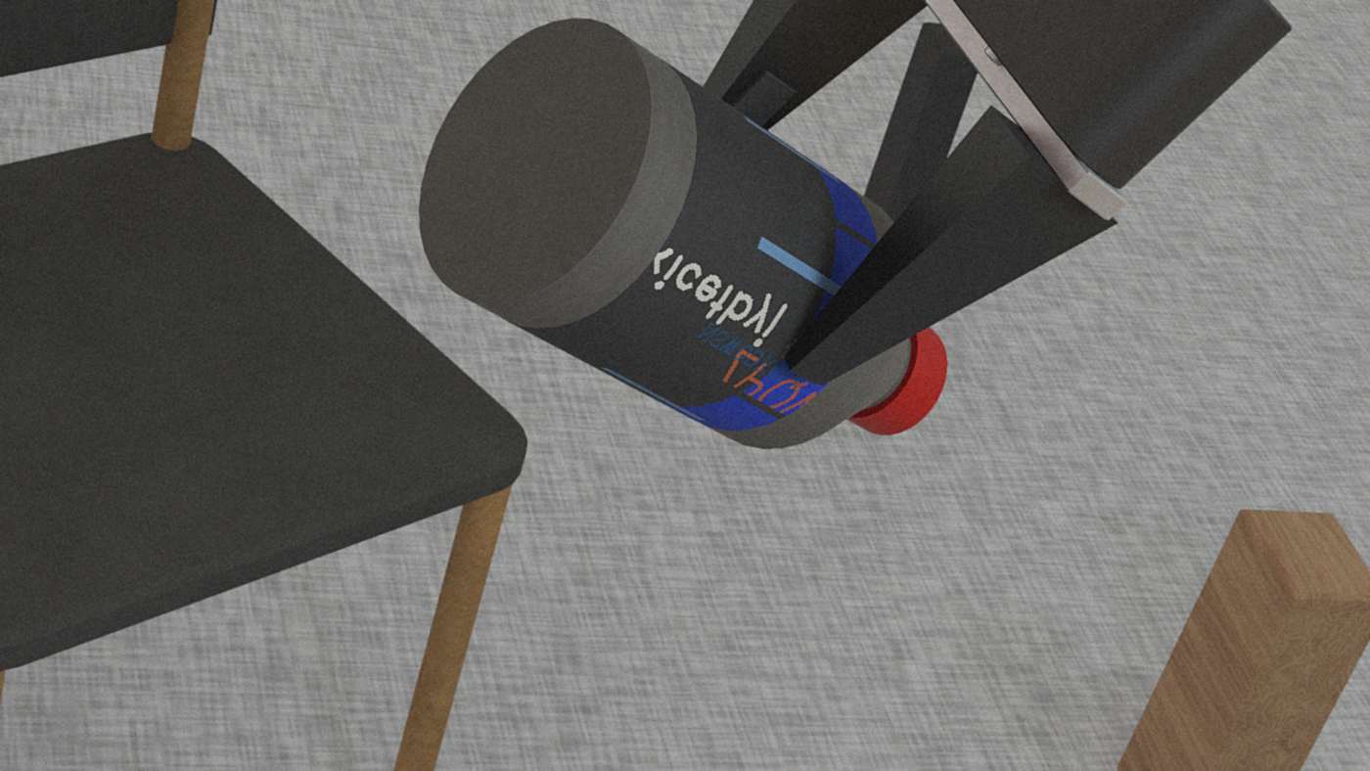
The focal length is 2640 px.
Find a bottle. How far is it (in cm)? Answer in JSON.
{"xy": [659, 238], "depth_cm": 54.3}
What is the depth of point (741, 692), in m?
2.286
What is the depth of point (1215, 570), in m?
2.187
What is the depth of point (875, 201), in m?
2.680
